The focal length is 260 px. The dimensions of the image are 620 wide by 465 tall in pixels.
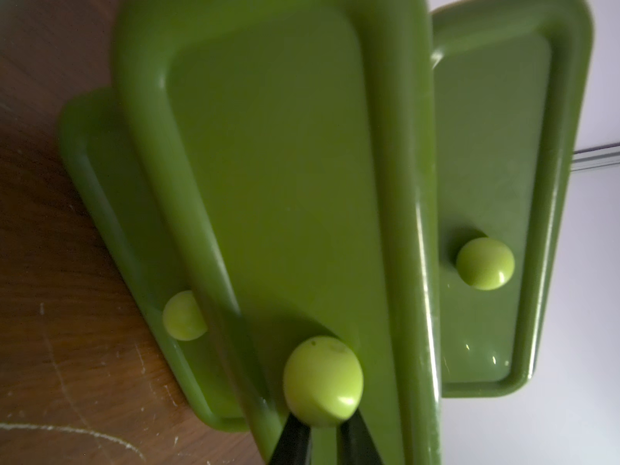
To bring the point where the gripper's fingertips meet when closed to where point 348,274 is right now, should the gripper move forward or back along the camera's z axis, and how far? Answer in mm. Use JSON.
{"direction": "back", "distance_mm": 19}

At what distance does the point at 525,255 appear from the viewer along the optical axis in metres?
0.125

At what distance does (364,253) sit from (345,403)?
3.9 cm

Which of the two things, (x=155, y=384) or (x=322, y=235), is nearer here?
(x=322, y=235)

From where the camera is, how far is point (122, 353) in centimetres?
14.1

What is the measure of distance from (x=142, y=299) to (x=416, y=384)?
0.139 metres

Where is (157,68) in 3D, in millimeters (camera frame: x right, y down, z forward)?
(-33, -34, 62)

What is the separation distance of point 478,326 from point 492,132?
0.101m

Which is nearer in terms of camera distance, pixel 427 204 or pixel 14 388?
pixel 427 204

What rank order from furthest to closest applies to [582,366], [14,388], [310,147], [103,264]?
[582,366] → [103,264] → [14,388] → [310,147]

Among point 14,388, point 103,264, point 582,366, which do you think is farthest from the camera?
point 582,366

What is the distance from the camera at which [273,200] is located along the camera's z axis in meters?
0.069

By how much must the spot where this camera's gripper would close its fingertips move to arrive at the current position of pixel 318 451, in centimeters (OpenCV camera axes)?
(-0.1, 2.1, 0.2)

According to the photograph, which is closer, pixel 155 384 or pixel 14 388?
pixel 14 388

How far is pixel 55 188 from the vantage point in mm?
127

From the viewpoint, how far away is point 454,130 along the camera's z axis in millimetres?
110

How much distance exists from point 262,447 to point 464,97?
0.498 ft

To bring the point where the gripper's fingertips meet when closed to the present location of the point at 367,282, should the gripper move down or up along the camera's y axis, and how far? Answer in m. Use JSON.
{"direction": "up", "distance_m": 0.044}

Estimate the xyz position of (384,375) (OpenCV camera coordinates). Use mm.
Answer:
(25, 45, 83)

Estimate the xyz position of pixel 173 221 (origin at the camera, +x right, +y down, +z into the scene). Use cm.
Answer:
(-3.7, -0.3, 7.3)

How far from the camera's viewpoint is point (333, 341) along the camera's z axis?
0.248ft

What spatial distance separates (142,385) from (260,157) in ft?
0.504

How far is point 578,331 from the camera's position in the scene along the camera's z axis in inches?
21.21

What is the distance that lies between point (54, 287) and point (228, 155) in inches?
4.45

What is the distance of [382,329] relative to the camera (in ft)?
0.252

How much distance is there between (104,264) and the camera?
5.56 inches

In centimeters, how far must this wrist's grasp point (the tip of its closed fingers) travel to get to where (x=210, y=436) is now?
15.5
